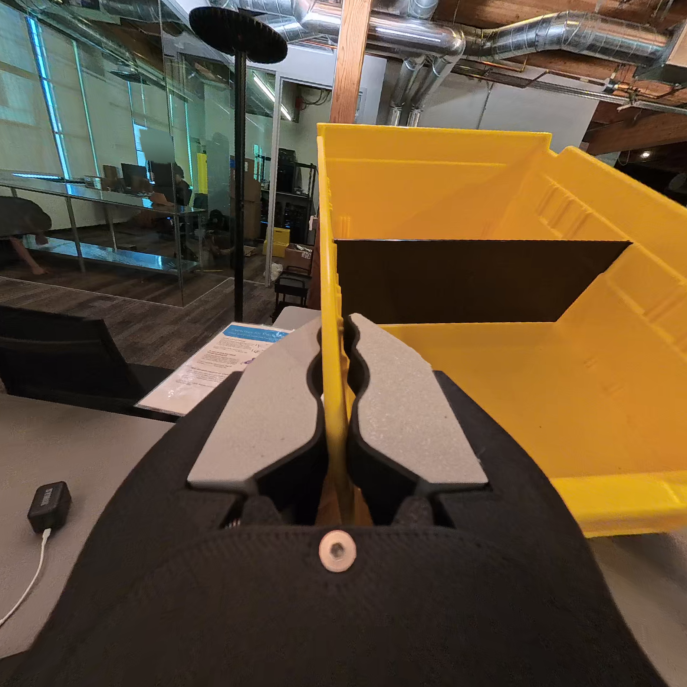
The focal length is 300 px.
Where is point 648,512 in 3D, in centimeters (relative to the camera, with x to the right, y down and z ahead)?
(11.6, 6.4, 11.6)

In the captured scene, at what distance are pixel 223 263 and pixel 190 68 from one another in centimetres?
232.7

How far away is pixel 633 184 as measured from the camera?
19.9 centimetres

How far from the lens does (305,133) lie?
460.7 cm

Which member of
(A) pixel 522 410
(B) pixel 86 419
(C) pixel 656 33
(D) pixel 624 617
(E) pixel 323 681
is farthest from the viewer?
(C) pixel 656 33

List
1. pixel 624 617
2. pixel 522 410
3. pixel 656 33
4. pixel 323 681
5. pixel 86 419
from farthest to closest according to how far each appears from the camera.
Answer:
1. pixel 656 33
2. pixel 86 419
3. pixel 624 617
4. pixel 522 410
5. pixel 323 681

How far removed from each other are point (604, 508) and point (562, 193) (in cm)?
24.4

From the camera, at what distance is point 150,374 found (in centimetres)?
114.7

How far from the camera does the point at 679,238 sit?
0.174 metres

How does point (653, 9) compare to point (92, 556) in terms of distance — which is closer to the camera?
point (92, 556)

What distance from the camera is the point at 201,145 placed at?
167.16 inches

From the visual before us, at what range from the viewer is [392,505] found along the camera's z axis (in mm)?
71

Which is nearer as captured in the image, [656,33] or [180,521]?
[180,521]

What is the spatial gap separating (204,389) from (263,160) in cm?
466.5

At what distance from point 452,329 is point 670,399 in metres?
0.128

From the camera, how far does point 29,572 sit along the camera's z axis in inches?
20.86

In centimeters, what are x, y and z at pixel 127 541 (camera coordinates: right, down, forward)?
(-3.9, 3.5, 5.3)

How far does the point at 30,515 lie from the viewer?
1.874 ft

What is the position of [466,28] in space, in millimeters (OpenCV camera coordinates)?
(1091, -2805, 2669)

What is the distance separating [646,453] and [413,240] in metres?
0.189

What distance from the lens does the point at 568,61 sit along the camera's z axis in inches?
122.57

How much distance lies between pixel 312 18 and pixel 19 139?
439.7cm

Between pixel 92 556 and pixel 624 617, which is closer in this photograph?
pixel 92 556
